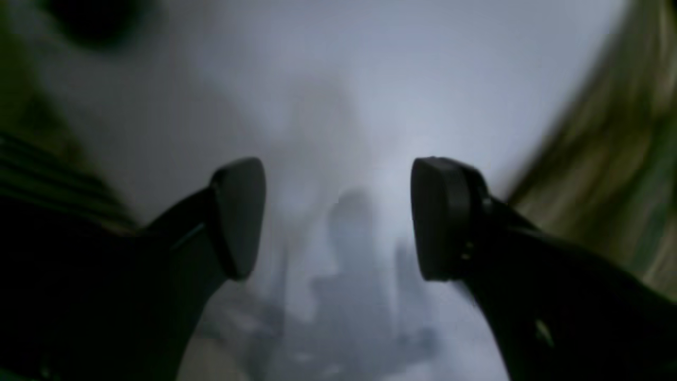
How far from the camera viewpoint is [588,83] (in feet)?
0.557

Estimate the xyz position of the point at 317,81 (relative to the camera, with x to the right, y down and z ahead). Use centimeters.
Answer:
(-1.8, -7.6, 19.6)

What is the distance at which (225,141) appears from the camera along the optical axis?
7.55 inches

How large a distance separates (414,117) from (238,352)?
0.168 metres

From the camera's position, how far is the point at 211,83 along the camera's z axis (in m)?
0.208

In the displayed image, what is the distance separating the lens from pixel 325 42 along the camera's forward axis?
0.670 ft

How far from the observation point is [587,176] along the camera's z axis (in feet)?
0.522

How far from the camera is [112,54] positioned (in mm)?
230

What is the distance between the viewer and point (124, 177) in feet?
0.636

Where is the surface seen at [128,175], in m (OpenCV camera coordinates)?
(-0.146, -0.012, 0.194)

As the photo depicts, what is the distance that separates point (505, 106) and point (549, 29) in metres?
0.064

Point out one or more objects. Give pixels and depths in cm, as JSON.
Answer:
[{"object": "table", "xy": [339, 79], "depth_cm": 19.4}, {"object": "cloth", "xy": [609, 159], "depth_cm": 16.0}]

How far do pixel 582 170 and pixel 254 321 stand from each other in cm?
20.0

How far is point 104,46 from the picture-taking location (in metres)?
0.231

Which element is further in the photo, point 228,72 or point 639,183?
point 228,72

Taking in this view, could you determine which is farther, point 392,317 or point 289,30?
point 289,30

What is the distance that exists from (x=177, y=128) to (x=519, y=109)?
8.80 inches
